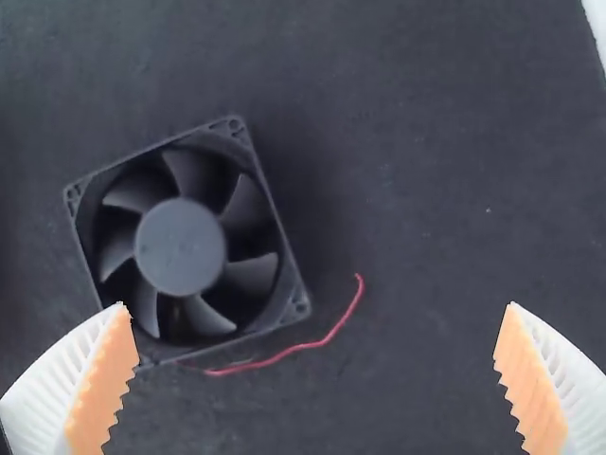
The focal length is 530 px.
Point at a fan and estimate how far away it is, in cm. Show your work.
Position in the image: (184, 246)
Edges: (148, 148), (221, 347)
Span in the image = sqrt((221 - 148)^2 + (347 - 148)^2) = 212 px
Real span ≈ 9.5 cm
Distance = focal length * real span / span in the image = 530 * 9.5 / 212 = 23.8 cm
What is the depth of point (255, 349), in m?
0.252
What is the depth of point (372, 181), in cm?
24.7
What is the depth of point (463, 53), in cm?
24.4
